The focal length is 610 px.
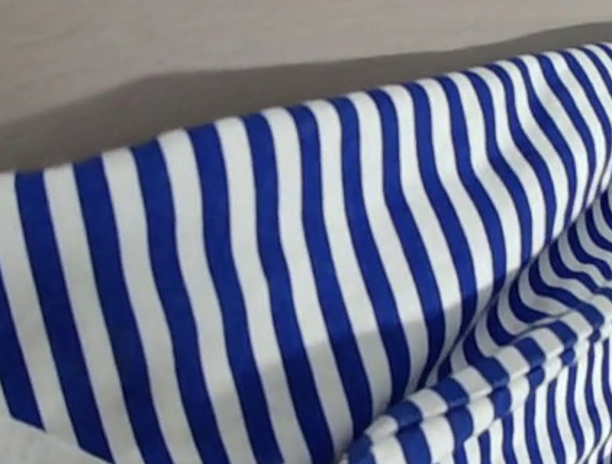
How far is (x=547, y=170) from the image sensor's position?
14.4 cm

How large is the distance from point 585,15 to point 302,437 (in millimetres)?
148

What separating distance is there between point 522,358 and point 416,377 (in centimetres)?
2.9

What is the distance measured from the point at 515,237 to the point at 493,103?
0.032 m

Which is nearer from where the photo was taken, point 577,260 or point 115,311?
point 115,311

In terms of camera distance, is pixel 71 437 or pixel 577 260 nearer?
pixel 71 437

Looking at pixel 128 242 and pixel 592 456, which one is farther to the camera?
pixel 592 456

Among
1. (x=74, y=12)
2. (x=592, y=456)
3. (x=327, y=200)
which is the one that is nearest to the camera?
(x=74, y=12)

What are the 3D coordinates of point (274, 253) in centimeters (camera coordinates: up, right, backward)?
(-0.4, -0.6, -11.4)

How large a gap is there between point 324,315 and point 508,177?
2.27 inches

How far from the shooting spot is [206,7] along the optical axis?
0.355 feet

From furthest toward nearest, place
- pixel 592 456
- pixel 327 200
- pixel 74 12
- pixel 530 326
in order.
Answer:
pixel 592 456
pixel 530 326
pixel 327 200
pixel 74 12

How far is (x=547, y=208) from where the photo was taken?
5.67 inches

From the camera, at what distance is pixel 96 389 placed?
0.100 metres

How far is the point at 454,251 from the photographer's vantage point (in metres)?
0.132

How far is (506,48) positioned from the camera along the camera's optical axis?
0.148 metres

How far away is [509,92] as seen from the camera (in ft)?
0.461

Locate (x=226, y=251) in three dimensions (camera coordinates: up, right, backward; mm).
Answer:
(-3, -14, -109)

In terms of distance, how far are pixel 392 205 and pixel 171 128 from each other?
0.157 ft

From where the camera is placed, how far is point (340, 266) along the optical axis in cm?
12.1

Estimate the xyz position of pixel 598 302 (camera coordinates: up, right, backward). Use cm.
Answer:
(-1.9, 8.3, -15.5)

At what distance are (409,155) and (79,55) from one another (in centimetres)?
6.9

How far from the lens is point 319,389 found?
0.120 metres
